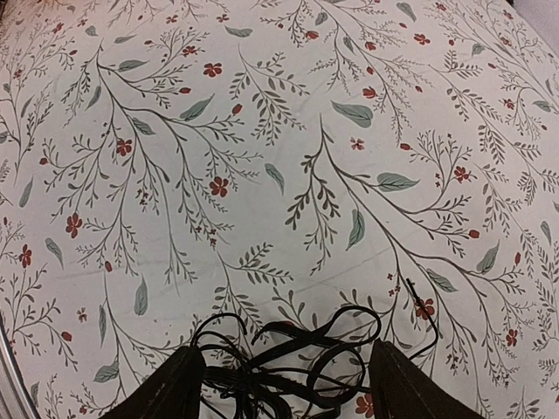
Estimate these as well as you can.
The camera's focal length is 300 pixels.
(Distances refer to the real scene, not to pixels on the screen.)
Distance of point (x=102, y=163) relative to point (x=227, y=271)? No need to be exact.
My estimate is 133 millimeters.

How much distance separates the camera from point (x=356, y=22)? No need to be exact.
It's roughly 240 millimeters from the lens.

What distance separates point (x=525, y=333) from point (x=68, y=111)? No need to be exact.
About 443 millimeters apart.

Which object has the greater depth, point (x=53, y=45) or point (x=102, y=163)?
Point (x=53, y=45) is the farther one.

